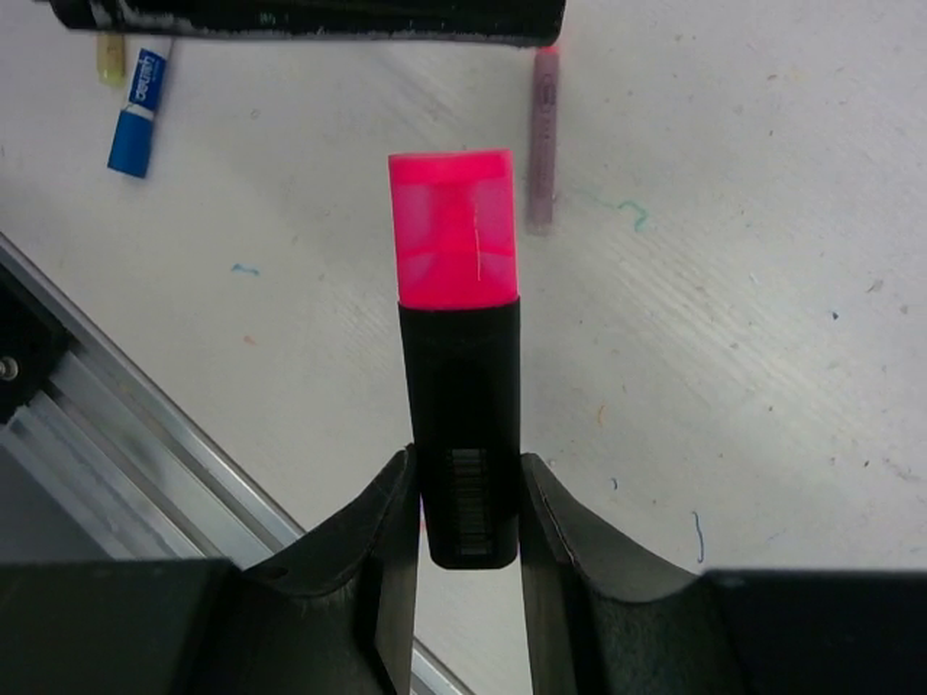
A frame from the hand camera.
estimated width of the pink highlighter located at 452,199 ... 2.5 centimetres
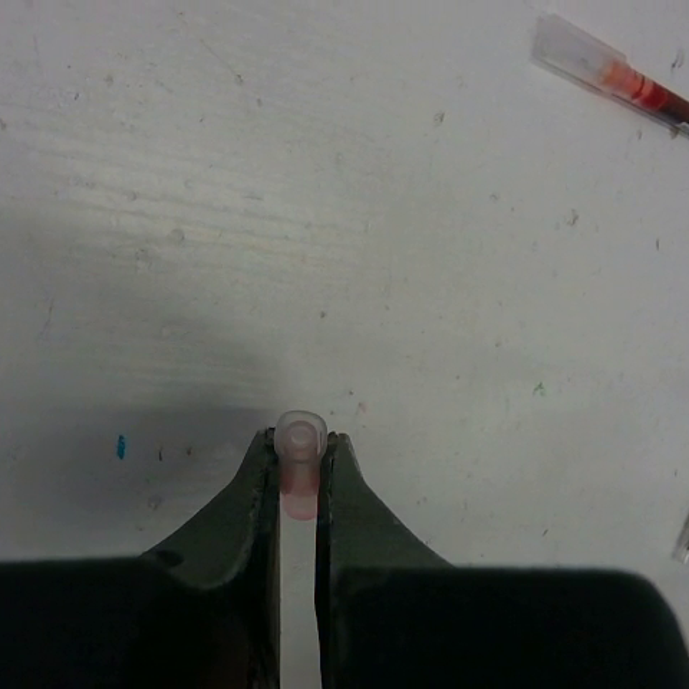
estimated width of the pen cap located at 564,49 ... 1.7 centimetres
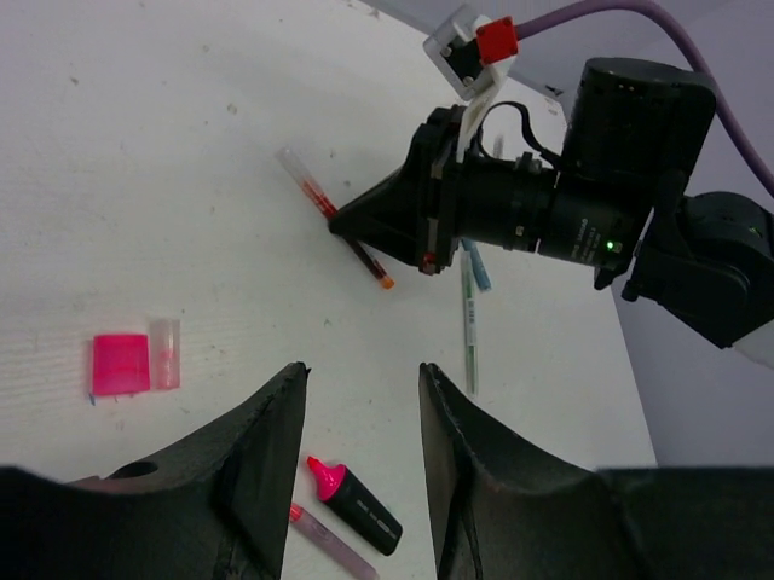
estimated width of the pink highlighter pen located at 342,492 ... 2.6 centimetres
